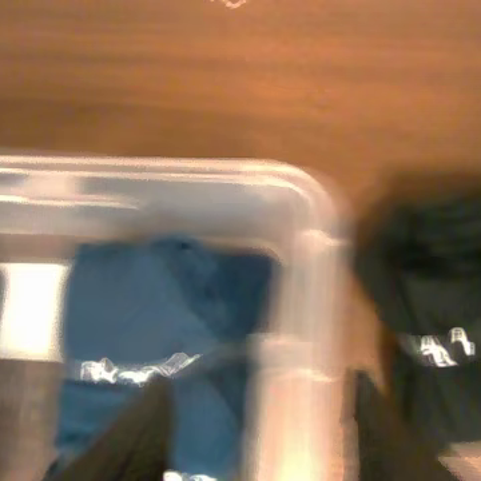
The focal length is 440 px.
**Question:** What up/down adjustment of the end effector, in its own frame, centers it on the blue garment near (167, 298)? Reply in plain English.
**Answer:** In the tool frame, the vertical correction needed to align with the blue garment near (167, 298) is 5.5 cm down.

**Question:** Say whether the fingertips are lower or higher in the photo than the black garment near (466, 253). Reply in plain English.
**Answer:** The fingertips are lower in the photo.

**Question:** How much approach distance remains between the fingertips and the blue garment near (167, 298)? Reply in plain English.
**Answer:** Depth-wise, along the approach, the blue garment near (167, 298) lies in front of the fingers by 12.8 cm.

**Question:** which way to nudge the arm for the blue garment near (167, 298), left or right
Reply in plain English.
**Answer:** Horizontally, the blue garment near (167, 298) is offset from the gripper to the left.

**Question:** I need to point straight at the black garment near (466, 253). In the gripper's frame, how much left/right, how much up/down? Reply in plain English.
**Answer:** The alignment correction needed for the black garment near (466, 253) in the end effector's frame is 14.2 cm right and 5.1 cm down.

